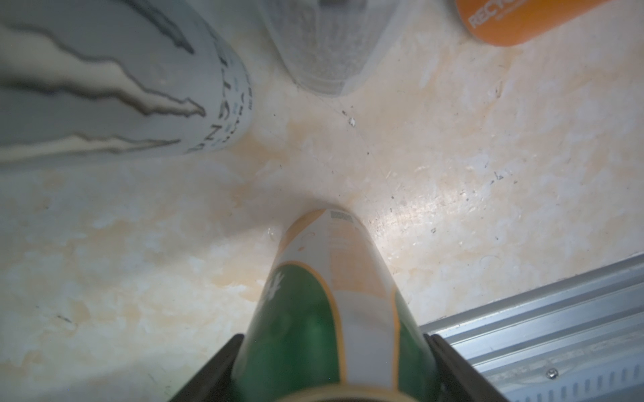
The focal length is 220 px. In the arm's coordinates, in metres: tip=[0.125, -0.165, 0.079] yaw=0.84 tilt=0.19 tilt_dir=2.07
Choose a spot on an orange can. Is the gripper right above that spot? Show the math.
Orange can: pixel (504, 22)
Going straight down, the gripper lands at: (322, 256)
Offset right in the picture ≈ 0.083 m
Offset up in the picture ≈ 0.124 m
Picture right, in the arm's axes = (cos(yaw), sin(yaw)) = (cos(0.84), sin(0.84)) = (0.667, 0.745)
Picture up, in the arm's axes = (-sin(yaw), cos(yaw)) = (-0.745, 0.667)
Move = offset right × picture right + offset up × picture up = 0.083 × (0.667, 0.745) + 0.124 × (-0.745, 0.667) = (-0.037, 0.145) m
New position = tip + move = (0.125, -0.165) + (-0.037, 0.145) = (0.088, -0.020) m
Distance to move = √((-0.037)² + 0.145²) = 0.150 m
Lined up (within 0.02 m)? 0.150 ≥ 0.02, so no
